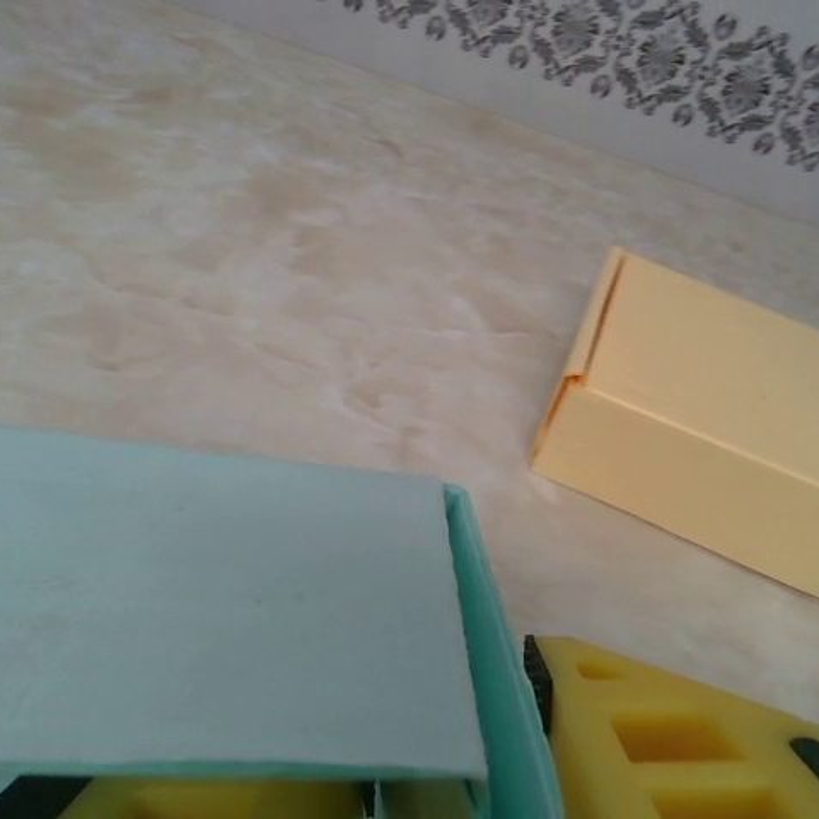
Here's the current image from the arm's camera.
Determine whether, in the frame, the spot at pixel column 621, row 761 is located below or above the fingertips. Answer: below
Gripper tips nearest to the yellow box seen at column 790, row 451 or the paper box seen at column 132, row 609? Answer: paper box
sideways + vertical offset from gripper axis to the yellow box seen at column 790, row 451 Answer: 10.5 cm right, 2.8 cm down
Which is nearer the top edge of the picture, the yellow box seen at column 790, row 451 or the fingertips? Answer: the yellow box seen at column 790, row 451
